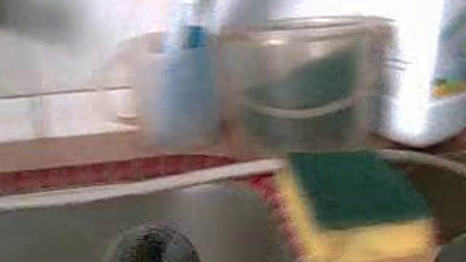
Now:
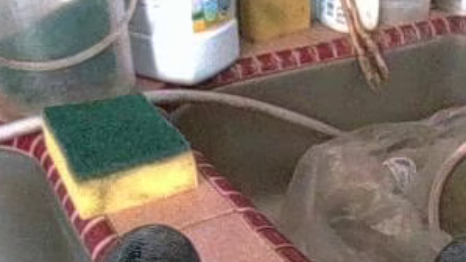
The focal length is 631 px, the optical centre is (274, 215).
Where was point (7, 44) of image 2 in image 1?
[260, 90]
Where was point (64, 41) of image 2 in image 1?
[312, 93]
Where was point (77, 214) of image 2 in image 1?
[302, 260]
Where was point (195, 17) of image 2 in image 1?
[436, 83]
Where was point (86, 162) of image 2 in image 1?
[326, 213]
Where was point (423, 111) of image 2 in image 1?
out of view
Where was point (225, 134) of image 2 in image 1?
[444, 201]
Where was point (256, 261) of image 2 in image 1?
out of view
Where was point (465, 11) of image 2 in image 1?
out of view
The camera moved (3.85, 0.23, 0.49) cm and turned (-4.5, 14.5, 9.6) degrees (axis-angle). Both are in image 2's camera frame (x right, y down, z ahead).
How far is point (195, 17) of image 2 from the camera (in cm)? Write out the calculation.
Same point in image 1: (436, 83)
Lens distortion: small
Corrected for the turn = (436, 83) rotated by (4.5, -14.5, -9.6) degrees = (247, 23)
Disparity in x = 247 − 195 = 52 px
Pixels from centre = 247 − 274 = -27 px
Depth = (focal length × move right − pixels from centre × move ahead) ÷ disparity = (631 × 3.85 − (-27) × 0.49) ÷ 52 = (2429.35 − (-13.23)) ÷ 52 = 2442.58 ÷ 52 = 47.0 cm
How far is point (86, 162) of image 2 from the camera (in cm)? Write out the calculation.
Same point in image 1: (326, 213)
Lens distortion: small
Corrected for the turn = (326, 213) rotated by (4.5, -14.5, -9.6) degrees = (160, 168)
Disparity in x = 160 − 86 = 74 px
Pixels from centre = 160 − 274 = -114 px
Depth = (focal length × move right − pixels from centre × move ahead) ÷ disparity = (631 × 3.85 − (-114) × 0.49) ÷ 74 = (2429.35 − (-55.86)) ÷ 74 = 2485.21 ÷ 74 = 33.6 cm
